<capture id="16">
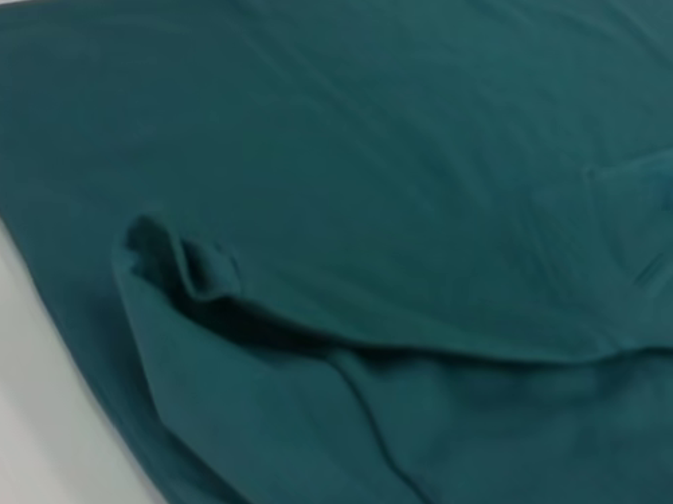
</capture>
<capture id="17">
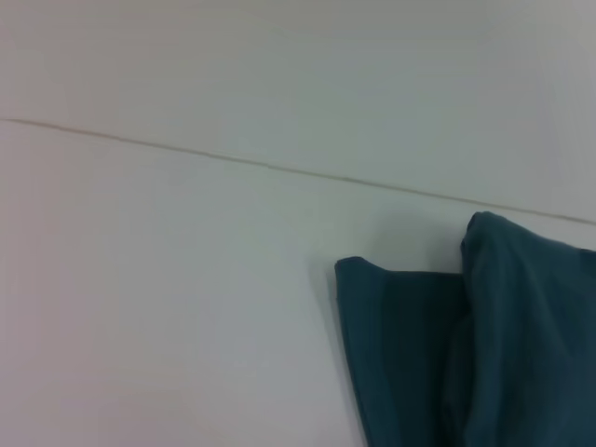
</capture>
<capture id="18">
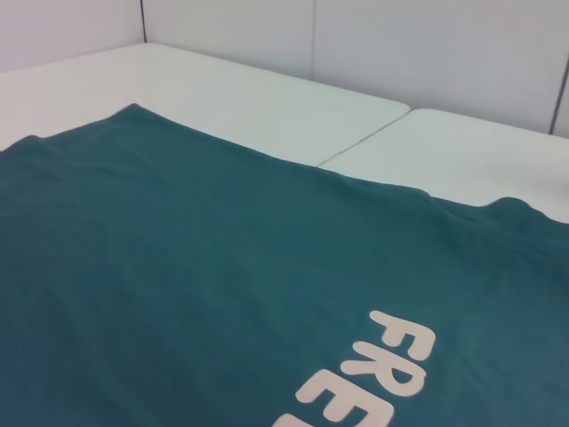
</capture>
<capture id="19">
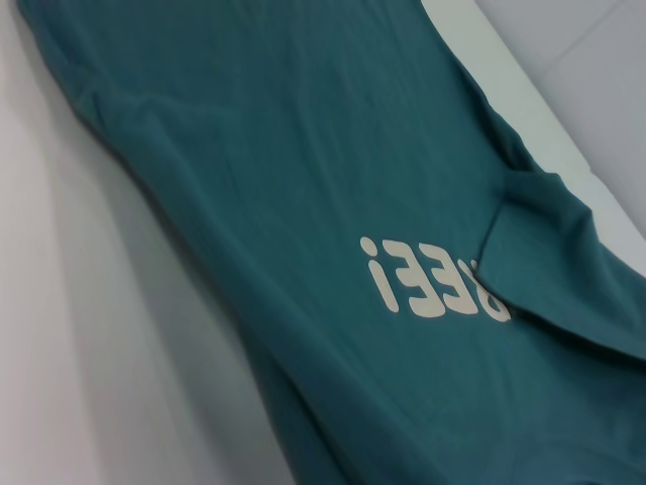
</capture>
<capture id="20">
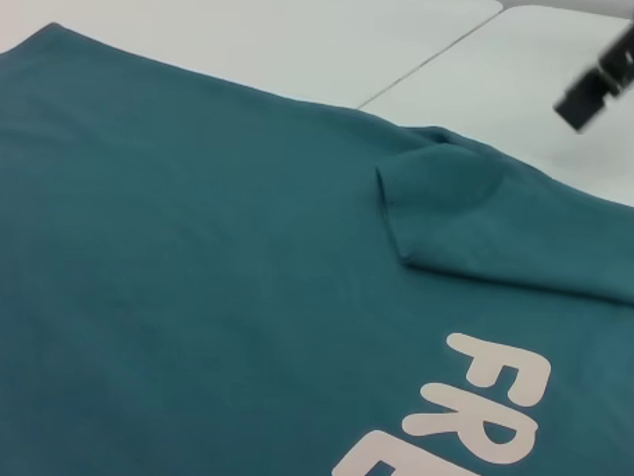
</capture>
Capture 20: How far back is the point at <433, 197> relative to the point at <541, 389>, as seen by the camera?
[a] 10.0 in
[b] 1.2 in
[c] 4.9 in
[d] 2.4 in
c
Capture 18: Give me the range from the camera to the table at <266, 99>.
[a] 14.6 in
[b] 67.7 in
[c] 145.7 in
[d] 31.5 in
d
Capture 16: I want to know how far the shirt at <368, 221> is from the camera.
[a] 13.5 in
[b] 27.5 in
a
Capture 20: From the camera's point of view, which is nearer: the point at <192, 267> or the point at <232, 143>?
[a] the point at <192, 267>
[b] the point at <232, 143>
a
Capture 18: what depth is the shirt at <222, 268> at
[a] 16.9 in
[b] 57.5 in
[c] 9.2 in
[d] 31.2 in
a
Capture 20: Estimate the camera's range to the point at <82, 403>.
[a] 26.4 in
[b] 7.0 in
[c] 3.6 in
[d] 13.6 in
d
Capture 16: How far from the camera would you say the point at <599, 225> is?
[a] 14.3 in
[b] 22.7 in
a
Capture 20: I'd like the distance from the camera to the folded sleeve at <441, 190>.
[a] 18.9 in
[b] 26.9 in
a
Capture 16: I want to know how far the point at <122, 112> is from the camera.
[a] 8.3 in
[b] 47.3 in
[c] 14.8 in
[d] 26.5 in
c
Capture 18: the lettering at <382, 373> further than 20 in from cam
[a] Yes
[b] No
b
